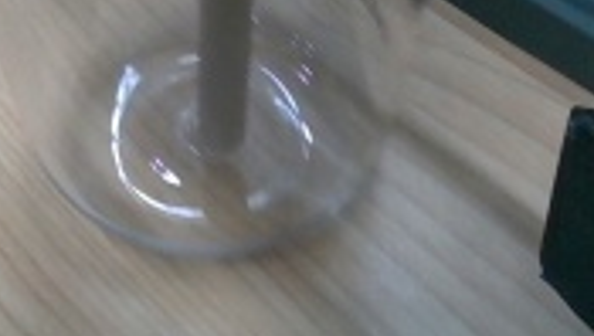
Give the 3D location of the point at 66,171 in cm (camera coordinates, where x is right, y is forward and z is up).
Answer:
(-4.0, 12.4, -0.1)

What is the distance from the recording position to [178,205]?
12.5cm

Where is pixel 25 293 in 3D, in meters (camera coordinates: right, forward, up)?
(-0.051, 0.135, -0.024)

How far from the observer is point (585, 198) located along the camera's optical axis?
0.298 feet

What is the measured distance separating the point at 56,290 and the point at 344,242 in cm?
5.6

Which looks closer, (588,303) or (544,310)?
(588,303)

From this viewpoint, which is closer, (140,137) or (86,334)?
(140,137)

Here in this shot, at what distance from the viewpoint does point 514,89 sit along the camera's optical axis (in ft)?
0.561

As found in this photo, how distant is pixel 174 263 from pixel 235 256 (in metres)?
0.012

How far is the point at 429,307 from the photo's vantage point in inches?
5.50

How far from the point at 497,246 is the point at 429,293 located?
17 millimetres

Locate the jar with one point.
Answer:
(222, 96)

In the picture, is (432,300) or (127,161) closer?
(127,161)

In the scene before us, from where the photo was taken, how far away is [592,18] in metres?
0.167

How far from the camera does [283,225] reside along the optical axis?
13.7 centimetres

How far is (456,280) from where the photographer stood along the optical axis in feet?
0.471

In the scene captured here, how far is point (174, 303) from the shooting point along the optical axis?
13.6 cm

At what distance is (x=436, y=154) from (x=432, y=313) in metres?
0.035
